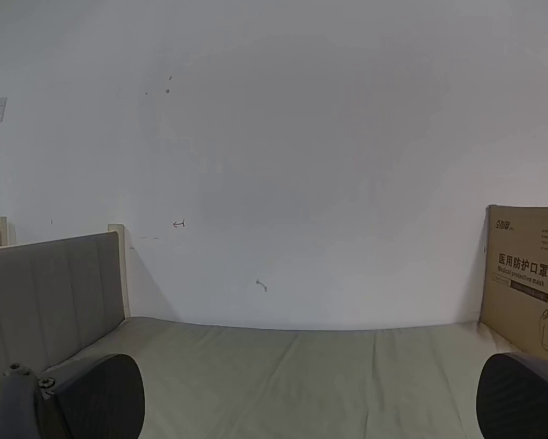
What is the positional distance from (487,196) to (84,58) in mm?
1981

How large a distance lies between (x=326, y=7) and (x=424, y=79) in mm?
521

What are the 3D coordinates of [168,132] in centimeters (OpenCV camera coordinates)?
(-43.2, -34.5, 114.9)

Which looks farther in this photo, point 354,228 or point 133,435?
point 354,228

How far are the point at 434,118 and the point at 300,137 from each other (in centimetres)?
55.0

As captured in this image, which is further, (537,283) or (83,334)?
(83,334)

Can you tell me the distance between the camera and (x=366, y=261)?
1095mm

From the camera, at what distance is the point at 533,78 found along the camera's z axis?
0.949 m

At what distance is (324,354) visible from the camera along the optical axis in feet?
2.935

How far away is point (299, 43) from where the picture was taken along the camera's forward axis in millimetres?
1078

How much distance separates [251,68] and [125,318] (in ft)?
3.756

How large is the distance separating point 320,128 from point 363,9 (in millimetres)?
591

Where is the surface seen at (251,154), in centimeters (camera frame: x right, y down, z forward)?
(-8.7, -24.4, 112.0)

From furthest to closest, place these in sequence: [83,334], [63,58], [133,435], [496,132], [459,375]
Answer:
[63,58] > [496,132] > [83,334] > [459,375] > [133,435]

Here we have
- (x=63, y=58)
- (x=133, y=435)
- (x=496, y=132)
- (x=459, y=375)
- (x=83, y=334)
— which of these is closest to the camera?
(x=133, y=435)

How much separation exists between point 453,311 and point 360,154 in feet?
2.502

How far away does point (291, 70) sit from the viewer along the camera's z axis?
3.568 ft

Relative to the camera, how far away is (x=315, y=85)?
108.1 centimetres

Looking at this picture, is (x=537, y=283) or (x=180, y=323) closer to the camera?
(x=537, y=283)

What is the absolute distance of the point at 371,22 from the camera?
40.92 inches

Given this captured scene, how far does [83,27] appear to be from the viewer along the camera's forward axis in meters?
1.179

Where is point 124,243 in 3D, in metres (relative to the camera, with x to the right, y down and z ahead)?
(-0.636, 0.106, 1.184)

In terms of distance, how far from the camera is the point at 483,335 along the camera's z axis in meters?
0.883
